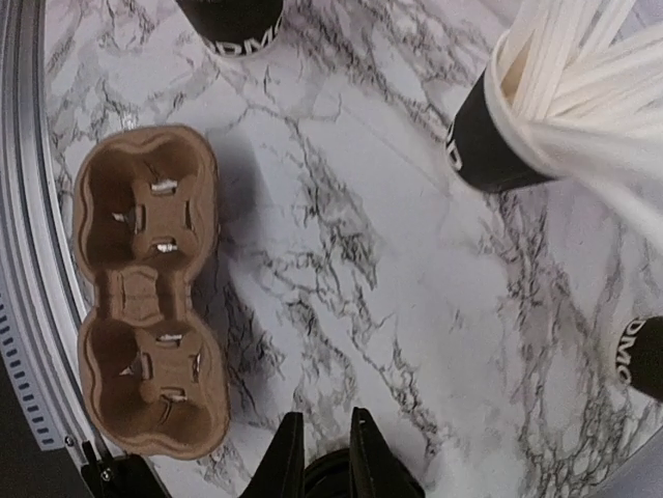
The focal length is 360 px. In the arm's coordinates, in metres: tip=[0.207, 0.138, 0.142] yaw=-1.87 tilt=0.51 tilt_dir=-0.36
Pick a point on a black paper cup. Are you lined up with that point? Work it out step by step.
Black paper cup: pixel (235, 28)
Going straight down, the gripper lands at: (317, 333)
Offset right in the picture ≈ -0.052 m
Offset up in the picture ≈ 0.200 m
Picture right, in the arm's axes = (cos(yaw), sin(yaw)) = (cos(-1.87), sin(-1.87)) = (-0.295, -0.956)
Picture up, in the arm's axes = (-sin(yaw), cos(yaw)) = (0.956, -0.295)
Move = offset right × picture right + offset up × picture up = -0.052 × (-0.295, -0.956) + 0.200 × (0.956, -0.295) = (0.207, -0.009) m
New position = tip + move = (0.207, 0.138) + (0.207, -0.009) = (0.414, 0.129) m
Distance to move = √(0.207² + (-0.009)²) = 0.207 m
Lined up (within 0.02 m)? 0.207 ≥ 0.02, so no
